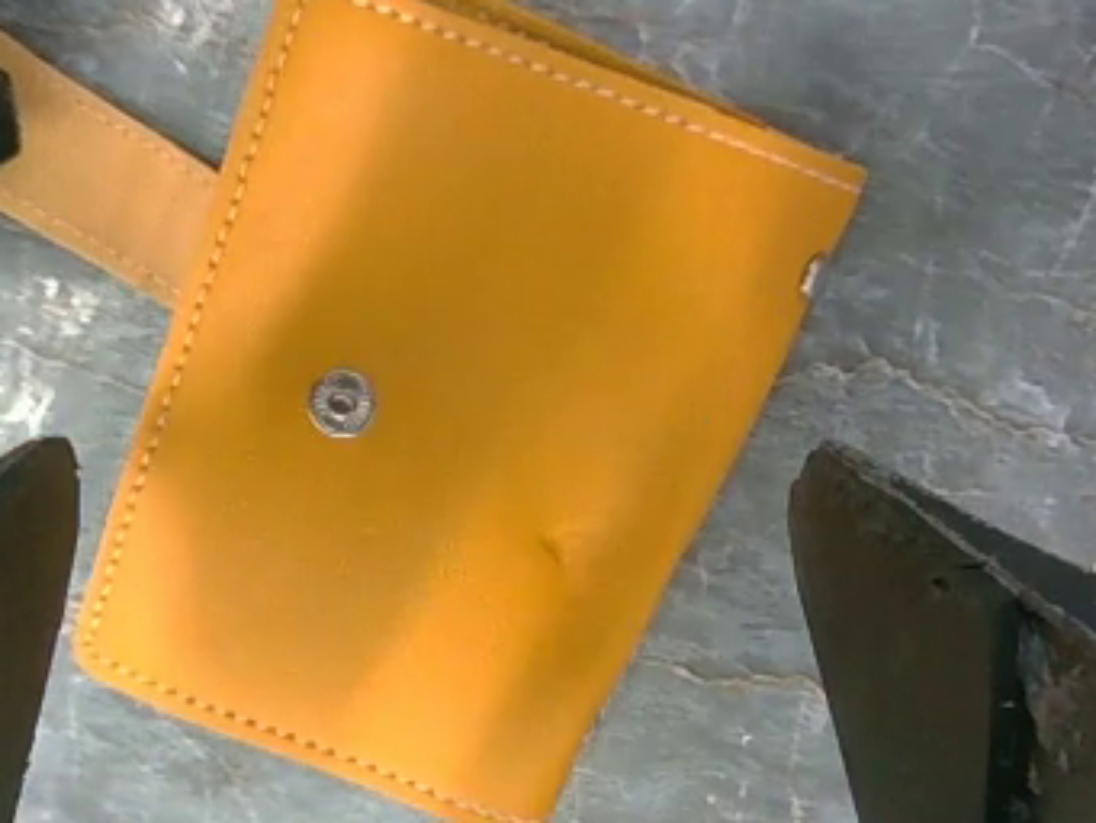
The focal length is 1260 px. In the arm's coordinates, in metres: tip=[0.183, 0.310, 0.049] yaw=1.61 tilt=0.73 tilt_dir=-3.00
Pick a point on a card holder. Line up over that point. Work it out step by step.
Card holder: at (493, 287)
Where the gripper would land: (443, 434)
Gap right in the picture ≈ 0.007 m
Gap up in the picture ≈ 0.020 m
Picture right, in the arm's axes = (cos(yaw), sin(yaw)) = (cos(1.61), sin(1.61)) = (-0.039, 0.999)
Picture up, in the arm's axes = (-sin(yaw), cos(yaw)) = (-0.999, -0.039)
Move = gap right × picture right + gap up × picture up = 0.007 × (-0.039, 0.999) + 0.020 × (-0.999, -0.039) = (-0.020, 0.006) m
Goal = tip + move = (0.183, 0.310) + (-0.020, 0.006) = (0.163, 0.316) m
Length of the move = √((-0.020)² + 0.006²) = 0.021 m
Lined up before the move (within 0.02 m)? 0.021 ≥ 0.02, so no
